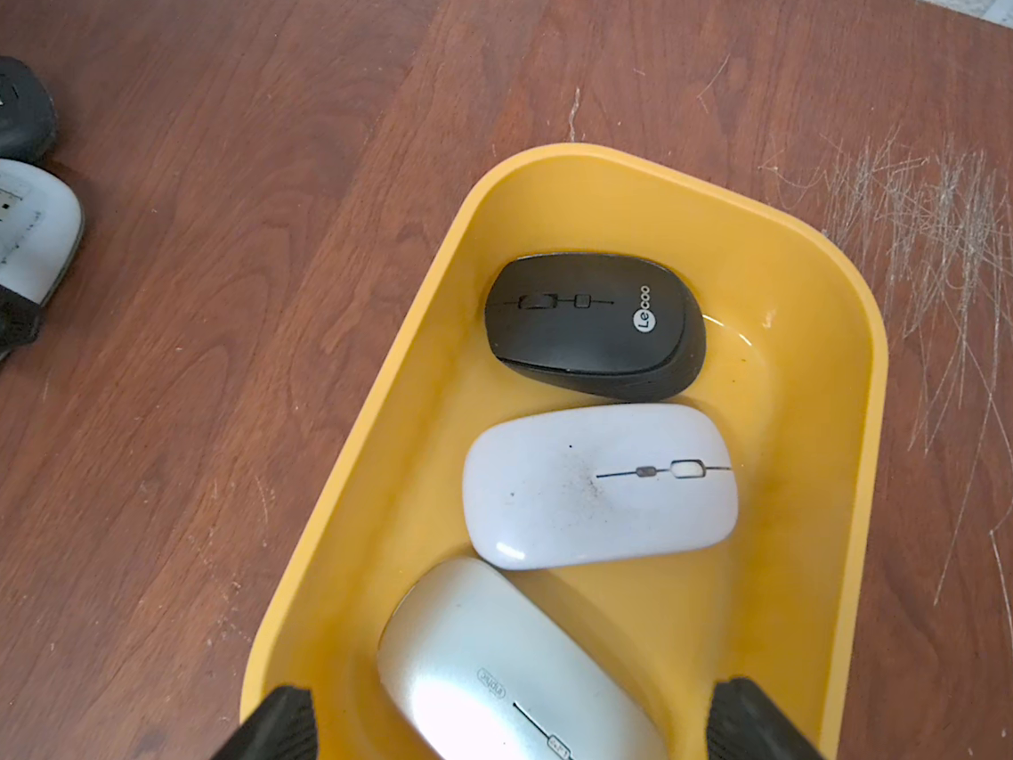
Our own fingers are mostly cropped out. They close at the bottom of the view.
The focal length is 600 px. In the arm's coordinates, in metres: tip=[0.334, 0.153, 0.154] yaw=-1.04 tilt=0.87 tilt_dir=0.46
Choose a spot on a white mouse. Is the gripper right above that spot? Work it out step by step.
White mouse: at (489, 679)
Going straight down, the gripper lands at: (490, 684)
Offset right in the image ≈ 0.000 m
Offset up in the image ≈ 0.001 m
Image right, in the arm's axes = (cos(yaw), sin(yaw)) = (cos(-1.04), sin(-1.04)) = (0.506, -0.862)
Image up, in the arm's axes = (-sin(yaw), cos(yaw)) = (0.862, 0.506)
Move = offset right × image right + offset up × image up = 0.000 × (0.506, -0.862) + 0.001 × (0.862, 0.506) = (0.001, 0.001) m
New position = tip + move = (0.334, 0.153) + (0.001, 0.001) = (0.335, 0.154) m
Length of the move = √(0.001² + 0.001²) = 0.001 m
Lined up (within 0.02 m)? 0.001 < 0.02, so yes
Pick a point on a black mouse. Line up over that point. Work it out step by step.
Black mouse: at (595, 326)
Going straight down, the gripper lands at: (490, 684)
Offset right in the image ≈ 0.040 m
Offset up in the image ≈ 0.126 m
Image right, in the arm's axes = (cos(yaw), sin(yaw)) = (cos(-1.04), sin(-1.04)) = (0.506, -0.862)
Image up, in the arm's axes = (-sin(yaw), cos(yaw)) = (0.862, 0.506)
Move = offset right × image right + offset up × image up = 0.040 × (0.506, -0.862) + 0.126 × (0.862, 0.506) = (0.129, 0.029) m
New position = tip + move = (0.334, 0.153) + (0.129, 0.029) = (0.463, 0.182) m
Length of the move = √(0.129² + 0.029²) = 0.132 m
Already lined up (within 0.02 m)? 0.132 ≥ 0.02, so no
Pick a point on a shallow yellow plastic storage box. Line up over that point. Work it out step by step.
Shallow yellow plastic storage box: at (750, 604)
Going straight down, the gripper lands at: (490, 684)
Offset right in the image ≈ 0.102 m
Offset up in the image ≈ 0.026 m
Image right, in the arm's axes = (cos(yaw), sin(yaw)) = (cos(-1.04), sin(-1.04)) = (0.506, -0.862)
Image up, in the arm's axes = (-sin(yaw), cos(yaw)) = (0.862, 0.506)
Move = offset right × image right + offset up × image up = 0.102 × (0.506, -0.862) + 0.026 × (0.862, 0.506) = (0.074, -0.075) m
New position = tip + move = (0.334, 0.153) + (0.074, -0.075) = (0.408, 0.078) m
Length of the move = √(0.074² + (-0.075)²) = 0.105 m
Already lined up (within 0.02 m)? 0.105 ≥ 0.02, so no
